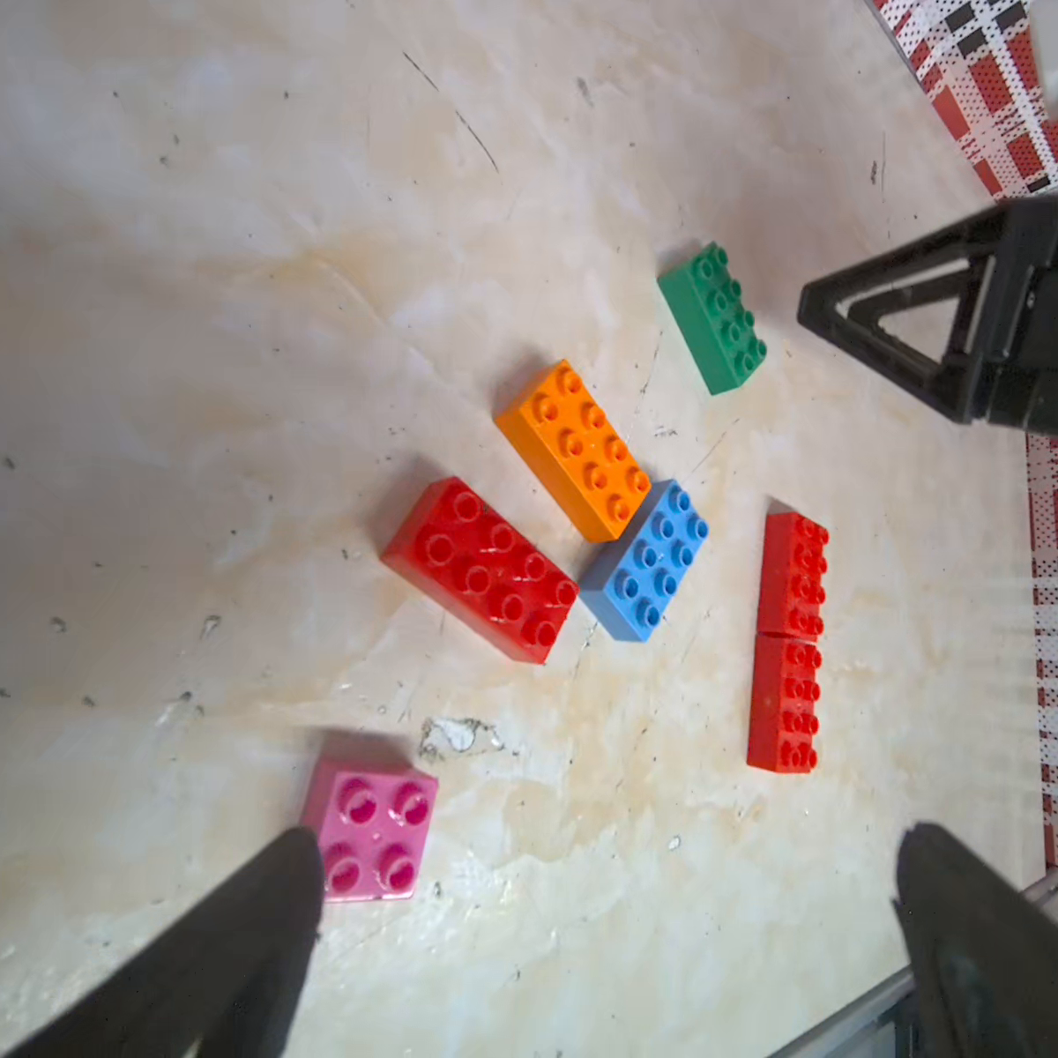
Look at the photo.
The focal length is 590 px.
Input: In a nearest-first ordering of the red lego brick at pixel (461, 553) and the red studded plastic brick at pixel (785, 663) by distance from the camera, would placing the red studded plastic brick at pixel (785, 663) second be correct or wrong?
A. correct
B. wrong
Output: A
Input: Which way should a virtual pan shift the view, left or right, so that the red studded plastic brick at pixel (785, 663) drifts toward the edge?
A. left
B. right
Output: A
